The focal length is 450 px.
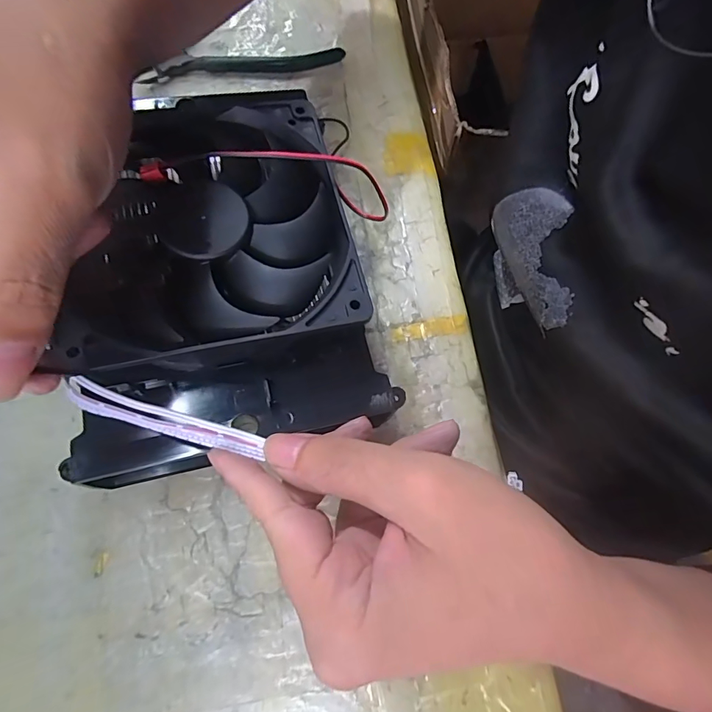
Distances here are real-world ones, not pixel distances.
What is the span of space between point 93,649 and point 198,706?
0.055 m

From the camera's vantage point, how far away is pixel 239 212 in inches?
7.57

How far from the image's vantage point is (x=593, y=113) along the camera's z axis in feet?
0.630

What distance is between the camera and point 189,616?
8.42 inches

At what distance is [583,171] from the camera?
0.201m

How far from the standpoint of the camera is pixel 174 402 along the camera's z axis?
18.2 centimetres

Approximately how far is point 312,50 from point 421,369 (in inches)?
10.22

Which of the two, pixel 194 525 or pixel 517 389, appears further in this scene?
pixel 517 389

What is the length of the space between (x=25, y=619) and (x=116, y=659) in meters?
0.047

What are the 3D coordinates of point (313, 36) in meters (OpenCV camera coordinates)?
(-0.033, -0.246, 0.346)

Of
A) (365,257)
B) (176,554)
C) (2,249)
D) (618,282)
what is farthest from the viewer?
(365,257)

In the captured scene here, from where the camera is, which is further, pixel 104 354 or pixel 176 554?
pixel 176 554

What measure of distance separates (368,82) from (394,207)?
0.114 meters

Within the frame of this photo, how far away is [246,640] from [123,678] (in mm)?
56

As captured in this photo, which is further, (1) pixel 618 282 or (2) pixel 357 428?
(1) pixel 618 282

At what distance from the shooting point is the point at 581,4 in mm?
205

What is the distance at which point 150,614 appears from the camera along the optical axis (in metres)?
0.213

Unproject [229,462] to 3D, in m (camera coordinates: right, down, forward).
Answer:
(-0.046, 0.039, 0.164)

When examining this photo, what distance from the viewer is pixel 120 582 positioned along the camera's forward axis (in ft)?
0.715

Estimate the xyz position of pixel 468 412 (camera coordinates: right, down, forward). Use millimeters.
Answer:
(64, 32, 253)

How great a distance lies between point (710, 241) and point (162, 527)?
26.4 cm

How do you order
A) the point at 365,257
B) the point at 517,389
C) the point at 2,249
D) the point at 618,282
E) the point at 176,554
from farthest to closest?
the point at 517,389 → the point at 365,257 → the point at 176,554 → the point at 618,282 → the point at 2,249

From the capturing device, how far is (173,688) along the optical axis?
203 mm
